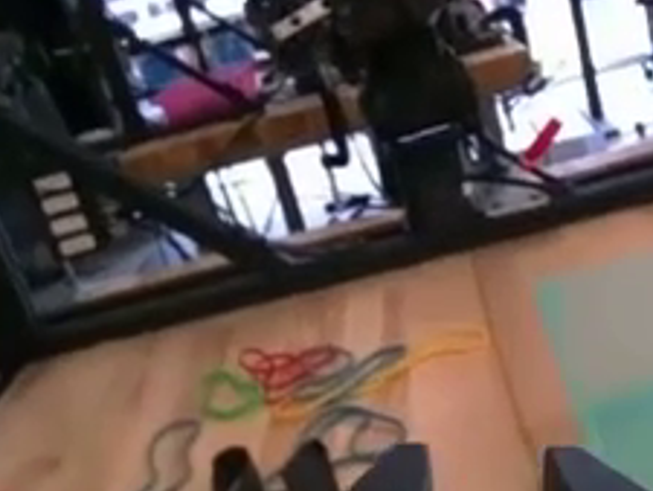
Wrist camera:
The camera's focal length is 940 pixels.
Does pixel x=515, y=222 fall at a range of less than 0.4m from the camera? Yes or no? no
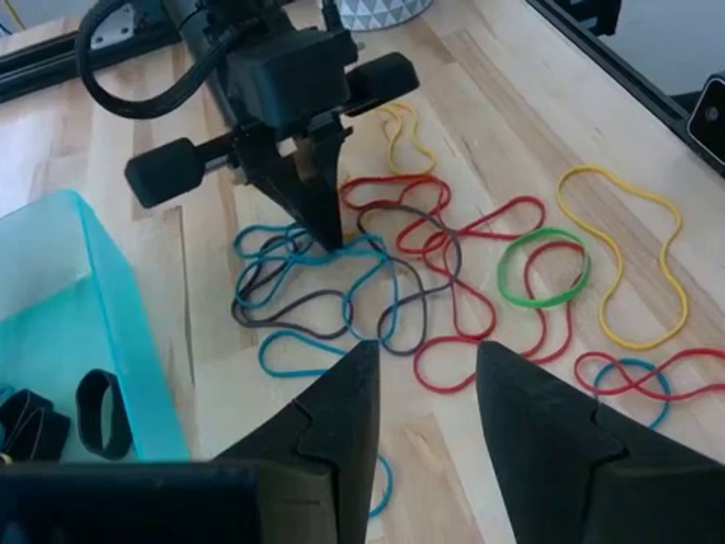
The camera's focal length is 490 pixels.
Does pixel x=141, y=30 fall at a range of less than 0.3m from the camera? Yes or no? no
